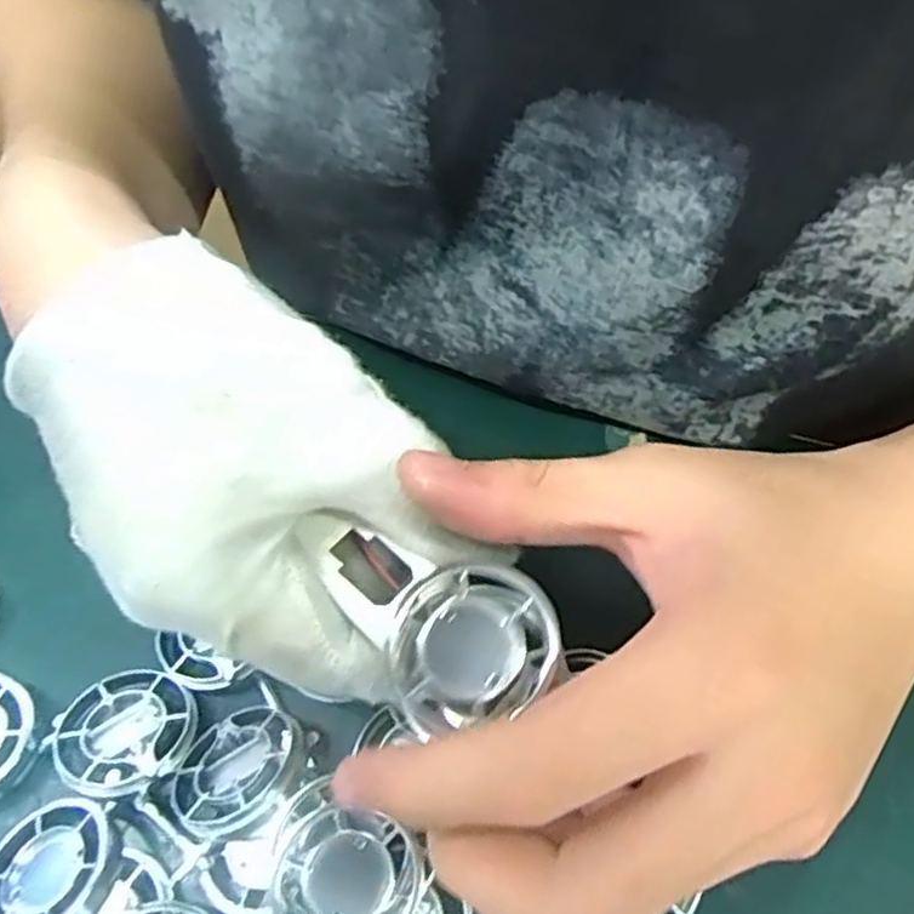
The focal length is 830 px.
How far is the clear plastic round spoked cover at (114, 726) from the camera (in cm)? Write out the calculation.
Endpoints: (50, 736), (194, 735)
Actual span ≈ 4.4 cm
Span in the image = √((194 − 50)² + (736 − 735)²) = 144 px
Distance from the camera = focal length × actual span ÷ span in the image = 830 × 4.4 ÷ 144 = 25.4 cm
